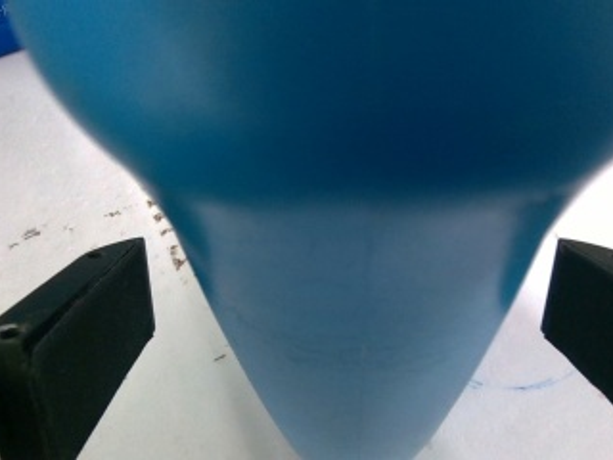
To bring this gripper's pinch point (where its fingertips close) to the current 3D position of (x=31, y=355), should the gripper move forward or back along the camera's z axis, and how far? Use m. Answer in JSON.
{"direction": "back", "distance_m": 0.054}

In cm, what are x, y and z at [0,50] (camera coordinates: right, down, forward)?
(-23.2, -13.6, 31.4)

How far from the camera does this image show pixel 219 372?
169 mm

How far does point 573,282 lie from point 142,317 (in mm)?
91

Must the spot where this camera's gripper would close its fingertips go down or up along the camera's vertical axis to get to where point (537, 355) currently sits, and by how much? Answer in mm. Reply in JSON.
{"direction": "down", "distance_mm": 43}

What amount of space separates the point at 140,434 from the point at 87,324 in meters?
0.110

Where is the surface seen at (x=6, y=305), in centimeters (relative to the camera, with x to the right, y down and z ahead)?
(-14.1, 3.6, 19.5)

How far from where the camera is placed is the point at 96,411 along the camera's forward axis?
0.240ft

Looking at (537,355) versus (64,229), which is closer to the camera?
(537,355)

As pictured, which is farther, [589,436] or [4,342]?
[589,436]

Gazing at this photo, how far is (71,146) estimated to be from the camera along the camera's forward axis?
0.834ft

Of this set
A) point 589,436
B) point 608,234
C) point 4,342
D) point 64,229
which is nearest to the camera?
point 4,342

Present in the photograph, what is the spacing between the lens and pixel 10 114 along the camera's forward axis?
0.277 metres

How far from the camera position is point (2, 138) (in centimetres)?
26.4

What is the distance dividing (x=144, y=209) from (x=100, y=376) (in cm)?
15.8

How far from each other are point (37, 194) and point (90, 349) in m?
0.202

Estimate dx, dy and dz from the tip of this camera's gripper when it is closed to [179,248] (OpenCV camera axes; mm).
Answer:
(-72, 3, 92)

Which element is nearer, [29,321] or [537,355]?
[29,321]

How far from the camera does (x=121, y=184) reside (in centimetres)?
23.2

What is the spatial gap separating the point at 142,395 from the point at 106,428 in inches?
0.66

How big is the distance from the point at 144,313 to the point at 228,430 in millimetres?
86

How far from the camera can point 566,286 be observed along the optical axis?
87 millimetres

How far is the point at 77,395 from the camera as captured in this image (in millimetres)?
68

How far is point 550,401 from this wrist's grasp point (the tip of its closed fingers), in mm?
106

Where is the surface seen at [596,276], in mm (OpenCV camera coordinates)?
(56, 9, 79)

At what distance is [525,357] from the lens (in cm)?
16.1

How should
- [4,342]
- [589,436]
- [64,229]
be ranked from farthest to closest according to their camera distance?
[64,229] → [589,436] → [4,342]
